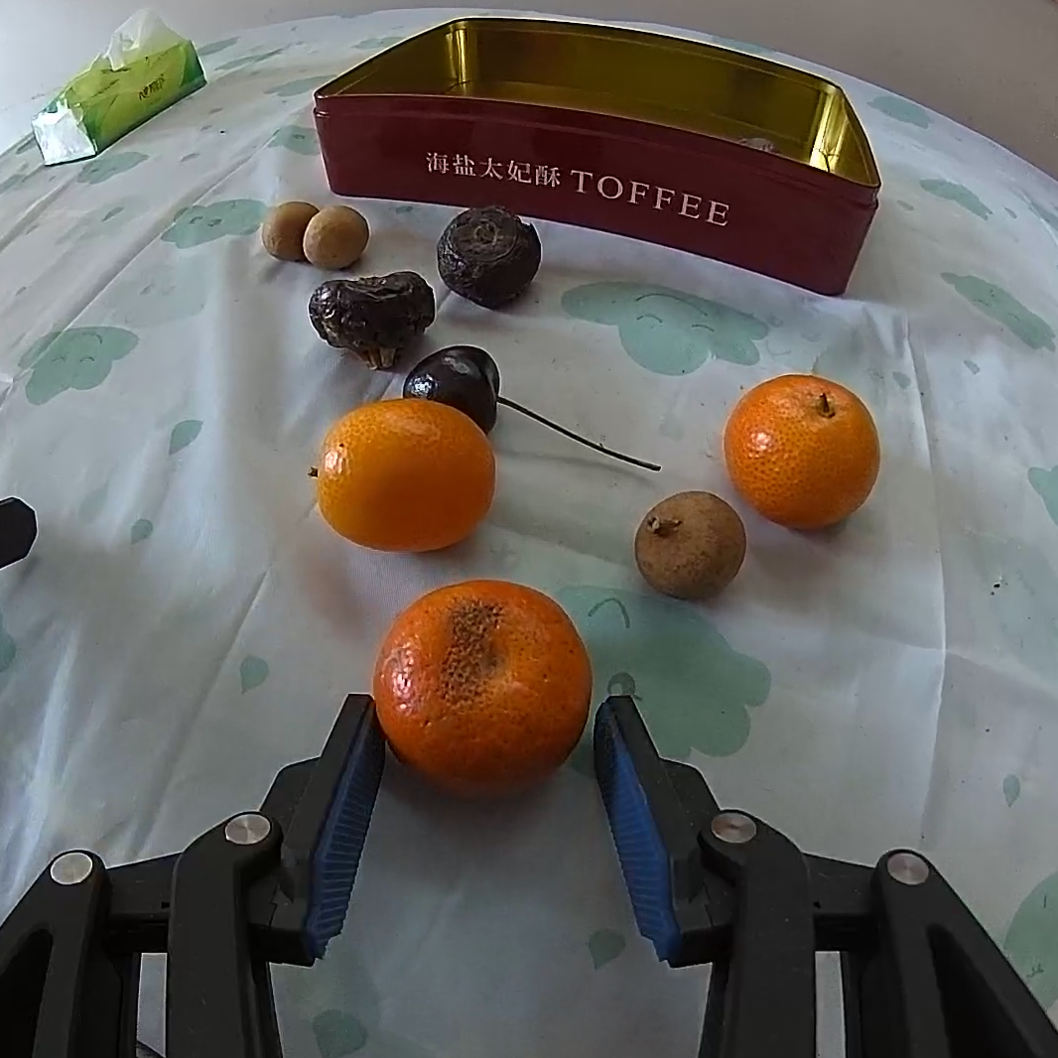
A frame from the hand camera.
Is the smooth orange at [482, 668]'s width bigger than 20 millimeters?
Yes

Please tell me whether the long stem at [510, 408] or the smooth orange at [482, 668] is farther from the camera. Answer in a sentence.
Depth comparison of the long stem at [510, 408] and the smooth orange at [482, 668]: the farther is the long stem.

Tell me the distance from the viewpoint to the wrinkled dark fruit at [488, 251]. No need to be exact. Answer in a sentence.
Measured from the camera, the wrinkled dark fruit at [488, 251] is 181 millimeters away.

